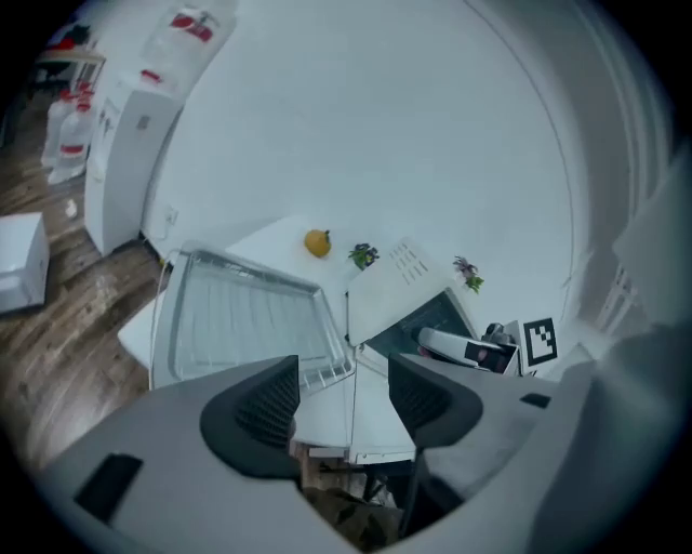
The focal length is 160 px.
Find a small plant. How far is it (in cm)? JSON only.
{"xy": [362, 256], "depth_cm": 61.0}
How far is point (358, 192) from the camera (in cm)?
55.8
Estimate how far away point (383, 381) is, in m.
0.366
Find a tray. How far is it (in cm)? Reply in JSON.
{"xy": [243, 319], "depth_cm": 22.3}
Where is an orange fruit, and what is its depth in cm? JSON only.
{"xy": [316, 243], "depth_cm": 53.7}
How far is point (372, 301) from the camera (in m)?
0.389
